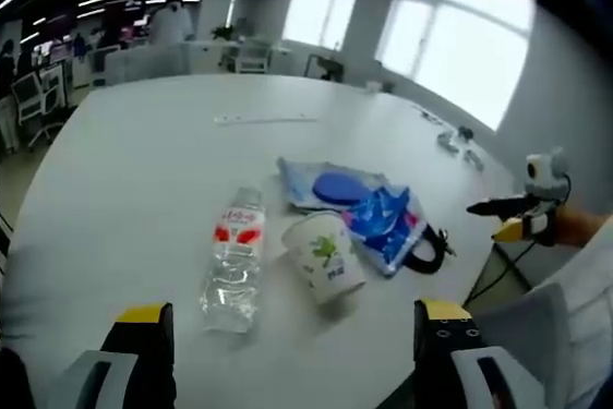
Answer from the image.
In this image, is the white paper cup located at (319, 243) narrower than 0.05 m? (Y/N)
N
For the log: distance between the white paper cup located at (319, 243) and the bottle located at (231, 286)?
approximately 0.091 m
